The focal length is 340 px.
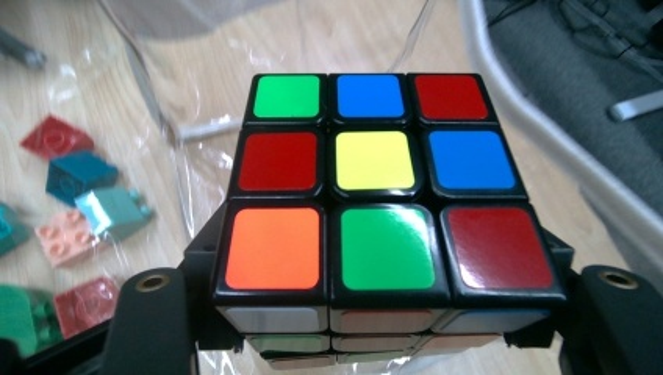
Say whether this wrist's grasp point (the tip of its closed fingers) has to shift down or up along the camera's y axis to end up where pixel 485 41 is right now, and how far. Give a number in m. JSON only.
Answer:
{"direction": "up", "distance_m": 0.057}

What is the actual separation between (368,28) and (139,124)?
0.839 ft

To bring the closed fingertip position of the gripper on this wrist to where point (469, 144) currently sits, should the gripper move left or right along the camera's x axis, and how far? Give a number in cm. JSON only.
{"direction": "right", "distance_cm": 2.2}

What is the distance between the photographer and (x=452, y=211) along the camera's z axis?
0.064 meters

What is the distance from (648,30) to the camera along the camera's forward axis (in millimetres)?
1525

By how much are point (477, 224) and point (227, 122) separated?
27.7 cm

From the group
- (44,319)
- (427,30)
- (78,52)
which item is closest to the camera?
(44,319)

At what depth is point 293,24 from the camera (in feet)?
1.187

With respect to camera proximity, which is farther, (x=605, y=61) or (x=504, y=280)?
(x=605, y=61)

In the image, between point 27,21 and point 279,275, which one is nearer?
point 279,275

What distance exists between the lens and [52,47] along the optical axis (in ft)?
0.997

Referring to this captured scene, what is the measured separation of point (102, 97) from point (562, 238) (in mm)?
450

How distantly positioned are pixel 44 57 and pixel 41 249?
0.164m

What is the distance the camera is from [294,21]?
0.364 meters

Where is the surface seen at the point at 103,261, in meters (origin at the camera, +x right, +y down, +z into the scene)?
(-0.170, 0.055, 0.252)

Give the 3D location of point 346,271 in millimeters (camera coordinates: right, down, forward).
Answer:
(3, 14, 57)

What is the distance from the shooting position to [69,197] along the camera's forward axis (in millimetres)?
255

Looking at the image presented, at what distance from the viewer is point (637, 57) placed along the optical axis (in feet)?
4.742

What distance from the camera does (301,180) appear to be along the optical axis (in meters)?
0.069

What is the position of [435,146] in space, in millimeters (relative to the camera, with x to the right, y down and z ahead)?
(23, -9, 74)

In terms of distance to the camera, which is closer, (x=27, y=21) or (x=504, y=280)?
(x=504, y=280)

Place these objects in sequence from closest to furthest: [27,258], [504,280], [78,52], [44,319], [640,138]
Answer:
[504,280]
[44,319]
[27,258]
[78,52]
[640,138]

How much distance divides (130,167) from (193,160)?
0.049m

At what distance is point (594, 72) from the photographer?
4.498ft

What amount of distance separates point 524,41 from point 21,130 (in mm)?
1589

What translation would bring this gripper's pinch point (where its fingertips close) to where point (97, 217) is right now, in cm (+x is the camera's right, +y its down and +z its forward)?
(-16.9, 1.4, 12.0)

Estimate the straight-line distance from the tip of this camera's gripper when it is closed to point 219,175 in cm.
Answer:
20.7
